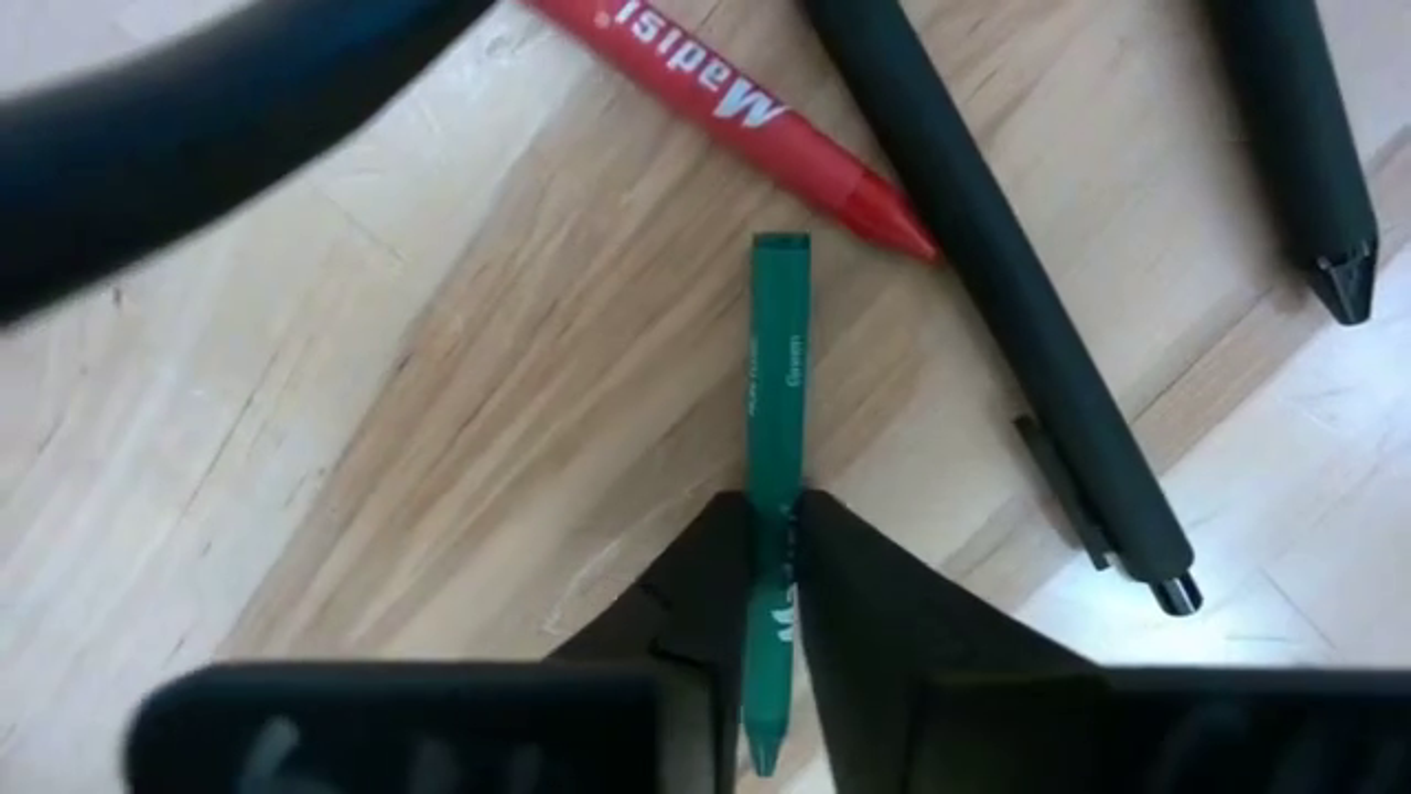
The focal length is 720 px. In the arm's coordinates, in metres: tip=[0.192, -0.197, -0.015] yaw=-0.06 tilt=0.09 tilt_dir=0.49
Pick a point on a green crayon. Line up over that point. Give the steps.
Green crayon: pixel (770, 420)
Where the gripper would land: (776, 528)
Gap right in the picture ~ -0.002 m
Gap up in the picture ~ 0.021 m
Picture right, in the arm's axes = (cos(yaw), sin(yaw)) = (cos(-0.06), sin(-0.06)) = (0.998, -0.060)
Picture up, in the arm's axes = (-sin(yaw), cos(yaw)) = (0.060, 0.998)
Move = gap right * picture right + gap up * picture up = -0.002 * (0.998, -0.060) + 0.021 * (0.060, 0.998) = (-0.001, 0.021) m
Goal = tip + move = (0.192, -0.197) + (-0.001, 0.021) = (0.191, -0.176) m
Distance to move = sqrt((-0.001)**2 + 0.021**2) = 0.021 m
Lined up before the move (within 0.02 m)? 0.021 >= 0.02, so no
